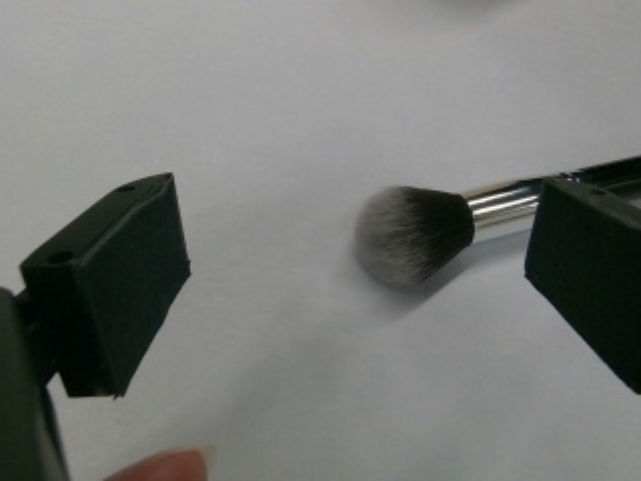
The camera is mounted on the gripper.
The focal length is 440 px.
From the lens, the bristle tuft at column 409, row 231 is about 0.136 meters away.
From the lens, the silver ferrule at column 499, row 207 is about 0.150 meters away.
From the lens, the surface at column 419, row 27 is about 0.237 meters away.
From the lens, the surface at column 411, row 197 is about 0.140 meters away.
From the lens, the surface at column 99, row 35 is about 0.238 meters away.
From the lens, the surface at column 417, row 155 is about 0.186 meters away.
